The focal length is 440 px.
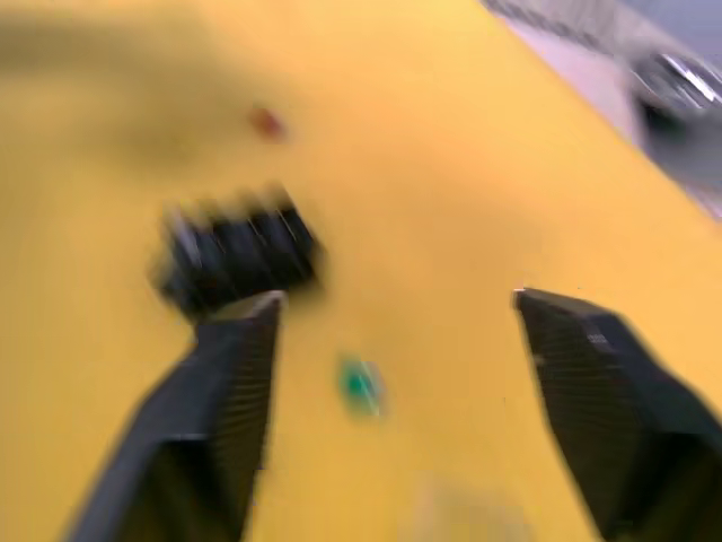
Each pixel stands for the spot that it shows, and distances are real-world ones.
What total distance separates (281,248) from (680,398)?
16.0cm

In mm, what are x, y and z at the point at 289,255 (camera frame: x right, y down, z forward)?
(-33, -5, 198)

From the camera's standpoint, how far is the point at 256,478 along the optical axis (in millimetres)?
78

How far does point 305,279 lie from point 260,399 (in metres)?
0.126

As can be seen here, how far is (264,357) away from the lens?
85 mm

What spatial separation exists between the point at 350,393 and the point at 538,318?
113 mm

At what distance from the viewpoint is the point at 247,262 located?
19.1 centimetres

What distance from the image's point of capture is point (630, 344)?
7.2 centimetres

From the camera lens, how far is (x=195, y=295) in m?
0.186

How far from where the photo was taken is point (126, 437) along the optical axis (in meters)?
0.062

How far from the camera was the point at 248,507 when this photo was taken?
7.5 centimetres

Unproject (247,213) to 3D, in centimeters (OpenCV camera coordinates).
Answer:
(-5.4, -2.5, 20.8)

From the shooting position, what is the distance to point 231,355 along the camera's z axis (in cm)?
7.0

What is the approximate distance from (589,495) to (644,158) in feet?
1.373

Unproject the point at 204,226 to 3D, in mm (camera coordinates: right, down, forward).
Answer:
(-71, -19, 198)

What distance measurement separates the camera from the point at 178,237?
0.192 meters
